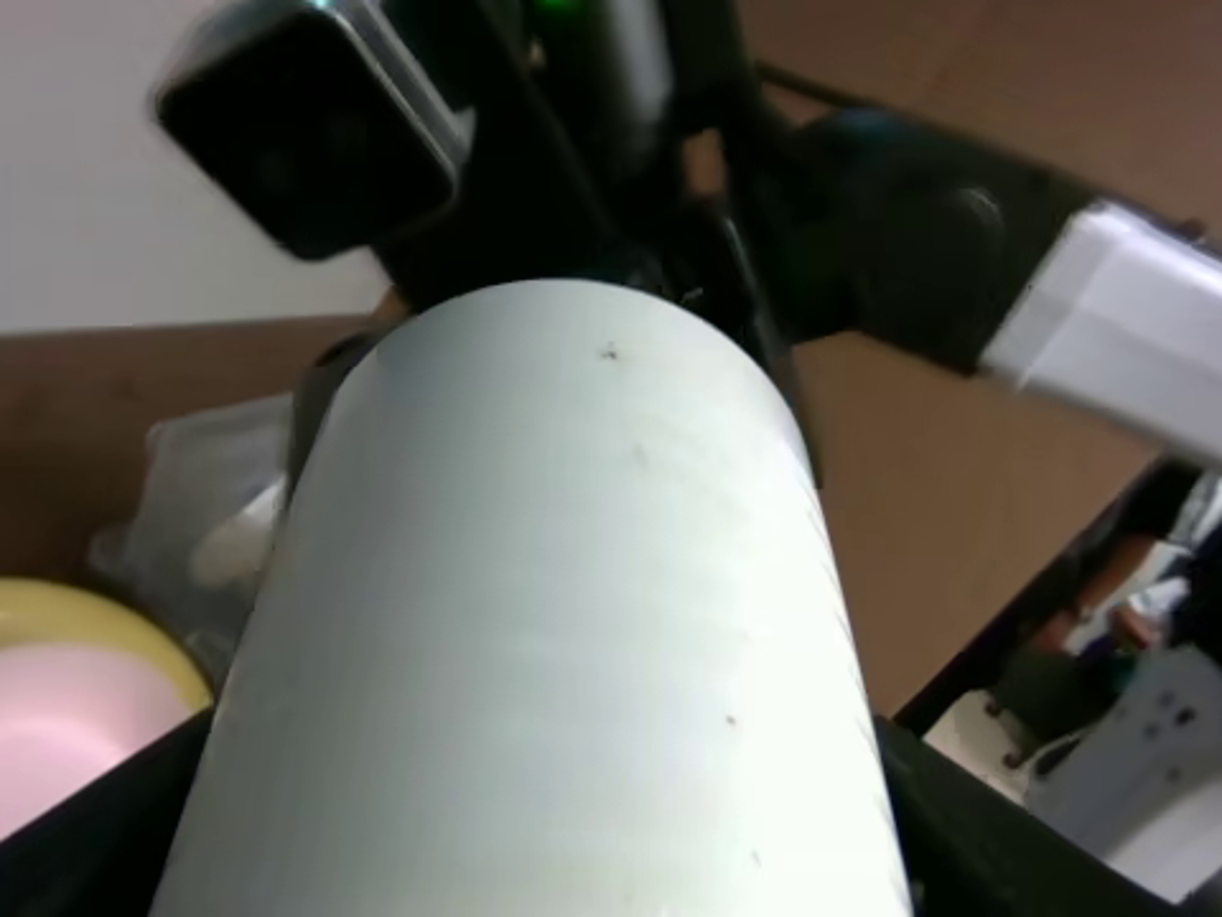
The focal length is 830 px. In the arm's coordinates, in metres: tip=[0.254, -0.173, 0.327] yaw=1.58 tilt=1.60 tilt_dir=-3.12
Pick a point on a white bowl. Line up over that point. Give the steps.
White bowl: at (19, 742)
Where the gripper would land: (539, 752)
Gap right in the picture ~ -0.105 m
Gap up in the picture ~ 0.232 m
Picture right, in the arm's axes = (cos(yaw), sin(yaw)) = (cos(1.58), sin(1.58)) = (-0.009, 1.000)
Picture up, in the arm's axes = (-sin(yaw), cos(yaw)) = (-1.000, -0.009)
Move = gap right * picture right + gap up * picture up = -0.105 * (-0.009, 1.000) + 0.232 * (-1.000, -0.009) = (-0.231, -0.107) m
Goal = tip + move = (0.254, -0.173) + (-0.231, -0.107) = (0.023, -0.280) m
Length of the move = sqrt((-0.231)**2 + (-0.107)**2) = 0.255 m
Lined up before the move (within 0.02 m)? 0.255 >= 0.02, so no
